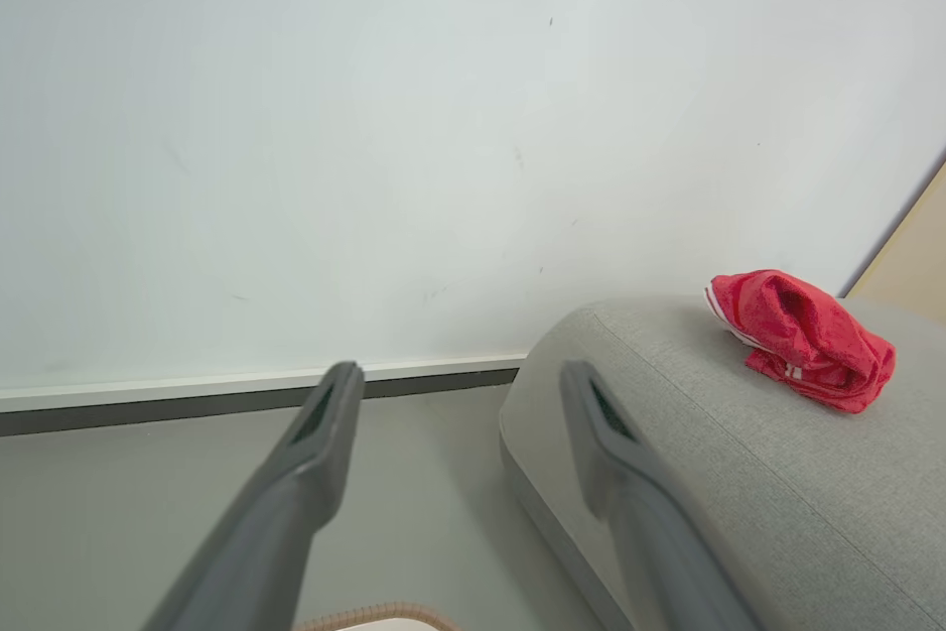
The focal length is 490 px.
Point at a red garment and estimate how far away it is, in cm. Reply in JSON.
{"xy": [800, 340], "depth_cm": 45.9}
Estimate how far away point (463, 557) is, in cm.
64.0
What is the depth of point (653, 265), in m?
0.988
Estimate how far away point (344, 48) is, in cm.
51.8
